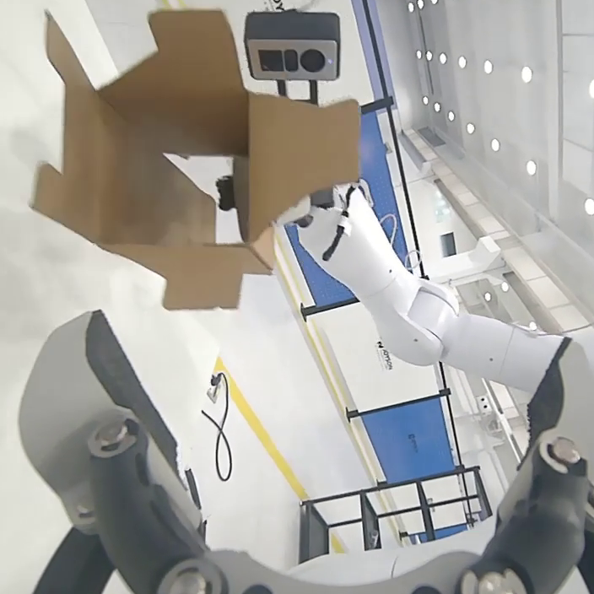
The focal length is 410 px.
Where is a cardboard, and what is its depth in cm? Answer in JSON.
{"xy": [118, 192], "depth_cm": 21.6}
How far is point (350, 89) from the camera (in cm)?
270.8
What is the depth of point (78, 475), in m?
0.081
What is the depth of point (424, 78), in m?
6.315
